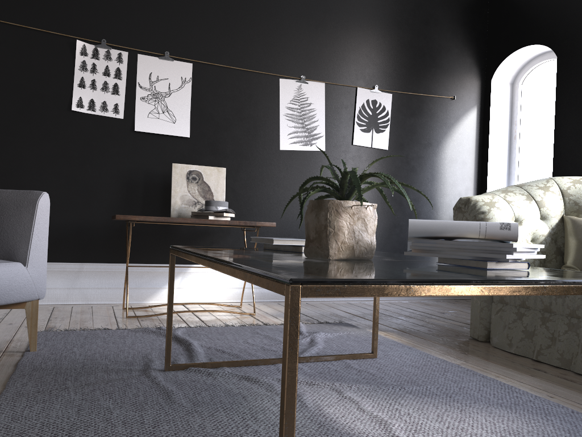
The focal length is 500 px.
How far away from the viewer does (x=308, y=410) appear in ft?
5.98

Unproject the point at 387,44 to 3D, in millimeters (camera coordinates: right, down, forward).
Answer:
(974, -1863, 5095)

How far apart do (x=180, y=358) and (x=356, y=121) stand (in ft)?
10.6

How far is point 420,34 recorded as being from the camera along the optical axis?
5243 millimetres

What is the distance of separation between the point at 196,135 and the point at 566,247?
2985mm

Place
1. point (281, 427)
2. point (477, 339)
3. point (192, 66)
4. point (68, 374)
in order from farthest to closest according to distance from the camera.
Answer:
point (192, 66) → point (477, 339) → point (68, 374) → point (281, 427)

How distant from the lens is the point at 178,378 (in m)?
2.14

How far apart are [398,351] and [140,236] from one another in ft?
7.89

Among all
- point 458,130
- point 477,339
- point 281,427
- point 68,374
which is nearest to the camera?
point 281,427

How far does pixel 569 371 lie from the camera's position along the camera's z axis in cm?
258

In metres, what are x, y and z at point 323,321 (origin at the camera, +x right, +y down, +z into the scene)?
(0.24, 0.68, 3.72)

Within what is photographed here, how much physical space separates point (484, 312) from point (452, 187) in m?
2.48

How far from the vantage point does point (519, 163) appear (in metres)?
5.51

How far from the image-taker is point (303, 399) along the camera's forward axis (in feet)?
6.34

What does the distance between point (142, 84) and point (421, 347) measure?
3027 mm

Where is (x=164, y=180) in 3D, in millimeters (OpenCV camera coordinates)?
(-1076, -407, 4286)

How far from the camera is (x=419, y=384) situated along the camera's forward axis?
7.25 ft

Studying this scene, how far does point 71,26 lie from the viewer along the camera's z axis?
4.00 meters

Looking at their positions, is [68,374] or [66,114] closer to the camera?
[68,374]

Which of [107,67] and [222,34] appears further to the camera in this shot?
[222,34]

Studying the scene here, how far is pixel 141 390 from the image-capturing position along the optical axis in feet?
6.48

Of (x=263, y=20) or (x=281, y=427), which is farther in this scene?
(x=263, y=20)

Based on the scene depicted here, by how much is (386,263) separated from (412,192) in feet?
12.6
